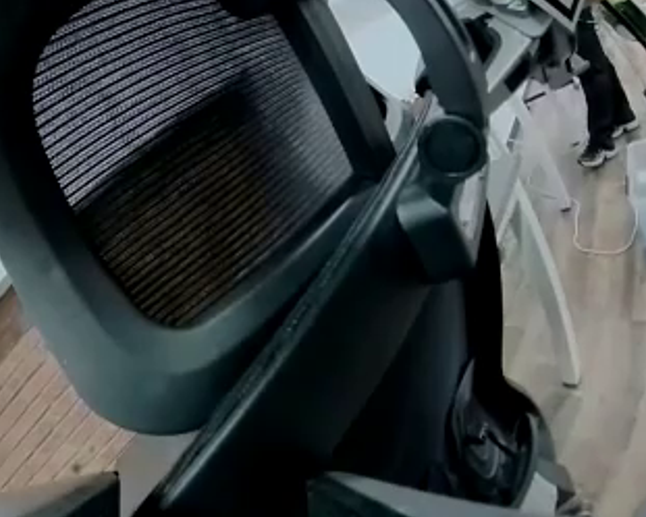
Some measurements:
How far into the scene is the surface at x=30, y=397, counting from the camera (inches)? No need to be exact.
Roughly 24in.

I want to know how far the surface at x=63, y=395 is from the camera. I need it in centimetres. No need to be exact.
Roughly 67cm.

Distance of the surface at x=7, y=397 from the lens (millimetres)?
Roughly 557mm.

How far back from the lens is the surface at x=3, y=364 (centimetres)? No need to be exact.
Roughly 57cm.

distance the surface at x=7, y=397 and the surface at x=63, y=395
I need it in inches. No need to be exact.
Roughly 7in.

